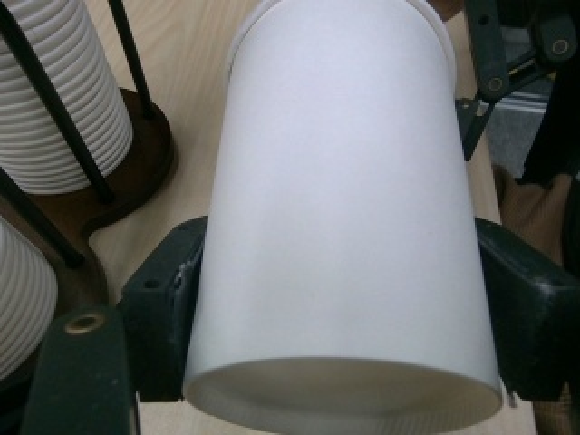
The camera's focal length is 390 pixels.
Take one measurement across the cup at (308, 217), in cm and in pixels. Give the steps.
Real span: about 5.2 cm
Endpoints: (209, 217), (473, 217)
Span in pixels = 473 - 209 = 264 px
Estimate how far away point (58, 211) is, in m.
0.200
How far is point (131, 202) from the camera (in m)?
0.210
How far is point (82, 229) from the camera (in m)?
0.198
